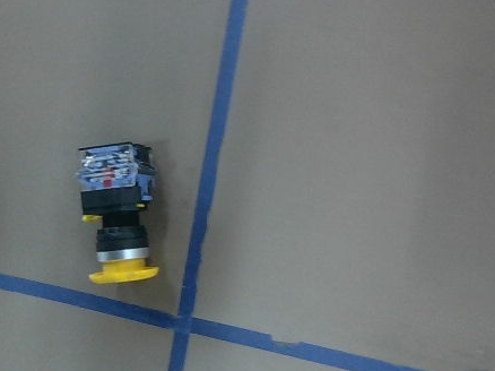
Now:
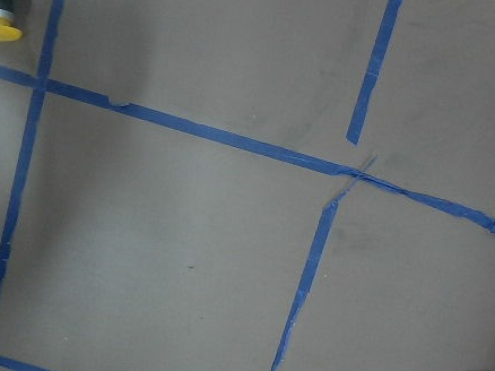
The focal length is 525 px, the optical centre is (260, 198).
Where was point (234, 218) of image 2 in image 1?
out of view
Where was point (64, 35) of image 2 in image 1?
[210, 262]
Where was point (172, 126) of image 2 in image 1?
[361, 370]
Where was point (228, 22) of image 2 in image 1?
[428, 226]
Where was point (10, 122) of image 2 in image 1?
out of view
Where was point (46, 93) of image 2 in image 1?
[191, 335]
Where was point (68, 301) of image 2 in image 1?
out of view
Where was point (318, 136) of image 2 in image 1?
out of view
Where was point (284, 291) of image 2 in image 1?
out of view
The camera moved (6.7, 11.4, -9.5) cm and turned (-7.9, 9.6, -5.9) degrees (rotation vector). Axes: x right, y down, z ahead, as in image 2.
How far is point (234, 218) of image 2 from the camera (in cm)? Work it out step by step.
Match in image 1: out of view, so can't triangulate
Depth by eye ≈ 41.6 cm
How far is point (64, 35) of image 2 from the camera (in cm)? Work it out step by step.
Match in image 1: (210, 262)
Lens distortion: small
With the camera's turn undone = (210, 262) rotated by (7.9, -9.6, 5.9) degrees = (117, 180)
Disparity in y = 180 - 35 = 145 px
Pixels from centre = 180 - 198 = -18 px
Depth = (focal length · move down - pixels from centre · move ahead) / disparity = (525 · 11.4 - (-18) · (-9.5)) / 145 = (5985 - 171) / 145 = 5814 / 145 = 40.1 cm
